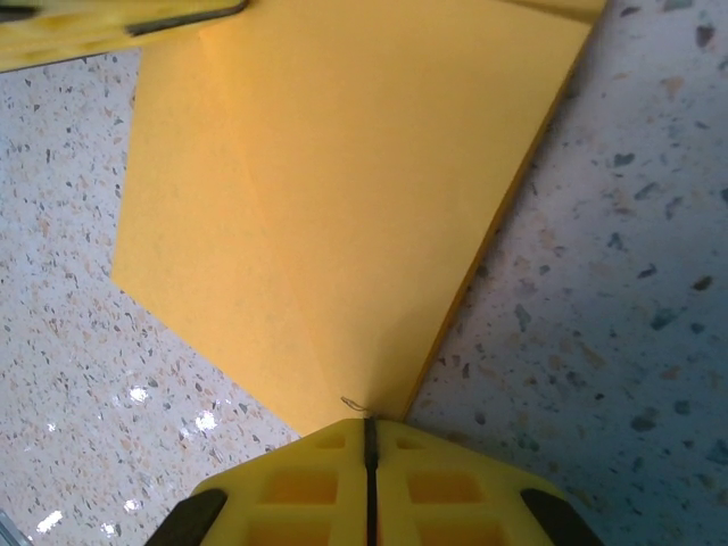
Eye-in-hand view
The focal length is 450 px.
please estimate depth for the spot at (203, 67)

0.097 m

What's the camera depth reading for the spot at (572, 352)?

0.071 m

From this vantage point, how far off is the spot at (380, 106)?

0.077 m

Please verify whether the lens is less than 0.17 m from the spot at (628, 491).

yes

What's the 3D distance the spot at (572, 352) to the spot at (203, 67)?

0.093 m

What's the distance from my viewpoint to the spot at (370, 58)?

0.076 m

